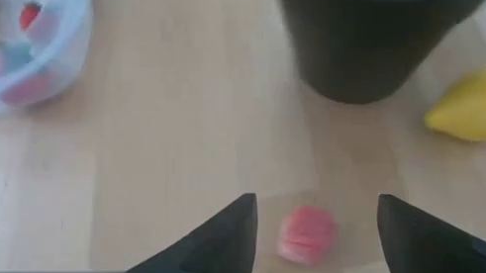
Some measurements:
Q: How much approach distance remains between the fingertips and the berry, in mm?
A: 49 mm
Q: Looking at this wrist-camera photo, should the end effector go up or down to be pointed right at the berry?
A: Down
